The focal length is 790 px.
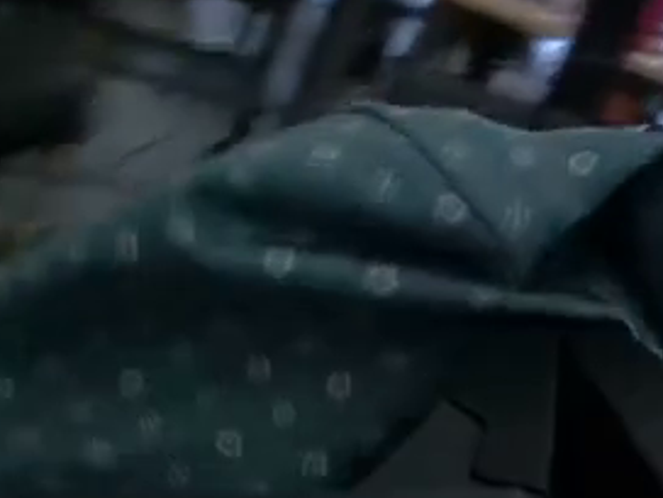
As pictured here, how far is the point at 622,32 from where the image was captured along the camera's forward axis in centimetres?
191.4

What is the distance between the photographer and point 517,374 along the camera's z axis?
7.9 centimetres

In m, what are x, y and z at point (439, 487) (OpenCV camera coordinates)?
(0.008, 0.018, 0.060)

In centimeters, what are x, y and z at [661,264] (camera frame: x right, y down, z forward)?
(4.4, 0.2, 9.9)

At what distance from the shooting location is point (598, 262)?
0.335 ft

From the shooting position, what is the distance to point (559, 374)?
83 millimetres

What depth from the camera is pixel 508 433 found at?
6.7 centimetres

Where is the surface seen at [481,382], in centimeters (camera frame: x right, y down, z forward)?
(1.5, 1.3, 7.8)

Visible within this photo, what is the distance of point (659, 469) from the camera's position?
0.06 meters

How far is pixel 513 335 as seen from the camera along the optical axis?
0.298 ft

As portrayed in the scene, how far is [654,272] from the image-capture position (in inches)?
3.93

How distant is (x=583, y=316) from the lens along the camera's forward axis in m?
0.09
